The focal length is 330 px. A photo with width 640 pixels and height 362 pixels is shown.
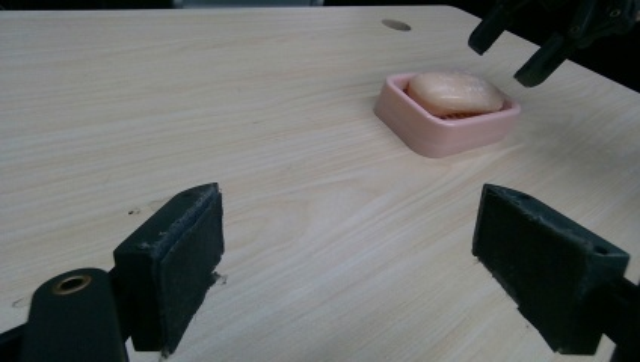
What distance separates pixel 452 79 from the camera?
0.978ft

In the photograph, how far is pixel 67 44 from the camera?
0.31 m

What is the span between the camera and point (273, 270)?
0.598ft

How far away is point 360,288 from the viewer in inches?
7.23

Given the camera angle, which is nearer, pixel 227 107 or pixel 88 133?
pixel 88 133

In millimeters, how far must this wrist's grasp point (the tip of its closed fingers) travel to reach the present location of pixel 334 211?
107

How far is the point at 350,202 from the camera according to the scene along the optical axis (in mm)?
229

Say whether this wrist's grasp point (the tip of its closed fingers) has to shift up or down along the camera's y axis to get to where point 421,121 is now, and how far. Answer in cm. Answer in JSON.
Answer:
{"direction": "up", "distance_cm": 5.7}

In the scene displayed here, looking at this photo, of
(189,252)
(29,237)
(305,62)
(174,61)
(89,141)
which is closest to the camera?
(189,252)

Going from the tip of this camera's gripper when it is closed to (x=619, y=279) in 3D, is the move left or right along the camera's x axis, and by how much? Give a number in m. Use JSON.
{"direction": "right", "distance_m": 0.050}

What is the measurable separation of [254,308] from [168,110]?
0.592 ft

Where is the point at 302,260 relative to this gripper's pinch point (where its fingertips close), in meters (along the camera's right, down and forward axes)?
(-0.020, 0.038, 0.077)

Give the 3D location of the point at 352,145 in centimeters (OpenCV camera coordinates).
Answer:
(2.7, -3.0, 27.5)

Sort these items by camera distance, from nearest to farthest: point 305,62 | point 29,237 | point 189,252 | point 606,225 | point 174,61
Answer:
point 189,252 → point 29,237 → point 606,225 → point 174,61 → point 305,62

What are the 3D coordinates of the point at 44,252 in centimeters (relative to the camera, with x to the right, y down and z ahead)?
(-14.1, 3.7, 16.7)

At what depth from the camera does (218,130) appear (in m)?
0.26

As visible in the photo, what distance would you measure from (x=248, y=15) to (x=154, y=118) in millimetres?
246

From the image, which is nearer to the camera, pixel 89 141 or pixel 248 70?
pixel 89 141

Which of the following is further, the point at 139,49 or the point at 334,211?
the point at 139,49

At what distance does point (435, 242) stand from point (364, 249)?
0.05m

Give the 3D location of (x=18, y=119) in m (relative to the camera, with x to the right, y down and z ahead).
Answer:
(-0.211, -0.043, 0.228)

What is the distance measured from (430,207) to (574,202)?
13.8 cm

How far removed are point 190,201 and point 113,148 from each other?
0.597 feet

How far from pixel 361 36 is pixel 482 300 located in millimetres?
376

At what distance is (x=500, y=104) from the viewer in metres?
0.30

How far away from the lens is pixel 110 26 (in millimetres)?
347

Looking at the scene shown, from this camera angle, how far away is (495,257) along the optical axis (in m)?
0.09
